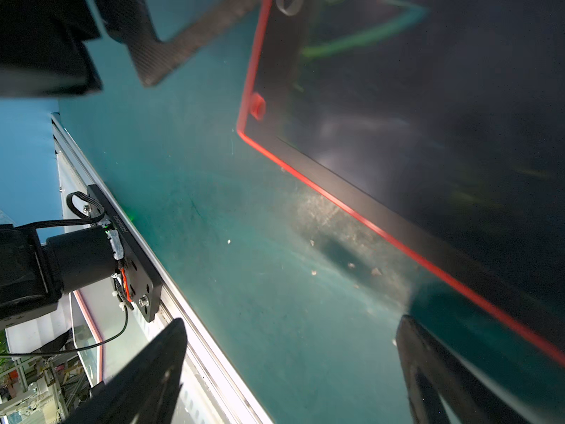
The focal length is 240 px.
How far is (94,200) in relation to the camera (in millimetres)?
313

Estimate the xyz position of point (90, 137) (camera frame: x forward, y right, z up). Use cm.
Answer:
(31.5, -25.4, 9.2)

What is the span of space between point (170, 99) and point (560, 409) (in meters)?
0.25

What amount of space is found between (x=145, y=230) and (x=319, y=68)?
0.24 m

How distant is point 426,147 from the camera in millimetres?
88

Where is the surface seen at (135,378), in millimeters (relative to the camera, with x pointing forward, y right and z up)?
(73, -43, -45)

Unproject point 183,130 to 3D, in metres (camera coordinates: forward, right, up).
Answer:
(0.182, -0.076, 0.059)

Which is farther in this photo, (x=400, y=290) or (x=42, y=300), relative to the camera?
(x=42, y=300)

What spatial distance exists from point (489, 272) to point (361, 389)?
8.7 centimetres

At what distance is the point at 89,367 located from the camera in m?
0.64

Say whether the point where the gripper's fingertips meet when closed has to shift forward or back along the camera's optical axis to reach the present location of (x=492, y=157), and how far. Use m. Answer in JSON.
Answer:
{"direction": "back", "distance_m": 0.020}

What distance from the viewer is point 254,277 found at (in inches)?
6.50

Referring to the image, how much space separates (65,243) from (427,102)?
344mm

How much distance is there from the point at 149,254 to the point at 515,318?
0.955ft

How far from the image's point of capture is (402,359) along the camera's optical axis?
0.325 feet

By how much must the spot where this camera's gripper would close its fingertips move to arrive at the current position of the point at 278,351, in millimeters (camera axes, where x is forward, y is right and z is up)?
(69, -9, -41)

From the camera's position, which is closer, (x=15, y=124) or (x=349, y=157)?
(x=349, y=157)

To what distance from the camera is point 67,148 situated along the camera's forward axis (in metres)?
0.40

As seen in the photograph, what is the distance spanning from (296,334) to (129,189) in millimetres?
234

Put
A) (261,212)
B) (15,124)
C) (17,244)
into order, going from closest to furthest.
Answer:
1. (261,212)
2. (17,244)
3. (15,124)

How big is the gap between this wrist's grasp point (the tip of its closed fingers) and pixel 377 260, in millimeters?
47

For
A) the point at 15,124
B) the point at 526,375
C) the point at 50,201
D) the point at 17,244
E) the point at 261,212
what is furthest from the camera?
the point at 50,201

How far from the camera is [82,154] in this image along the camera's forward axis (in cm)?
35.2

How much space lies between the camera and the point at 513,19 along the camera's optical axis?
67 mm

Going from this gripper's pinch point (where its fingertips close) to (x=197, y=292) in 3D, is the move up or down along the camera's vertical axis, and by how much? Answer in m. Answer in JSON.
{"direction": "down", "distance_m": 0.020}

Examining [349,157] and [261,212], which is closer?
[349,157]

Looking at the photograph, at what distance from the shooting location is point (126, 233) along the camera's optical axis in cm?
28.7
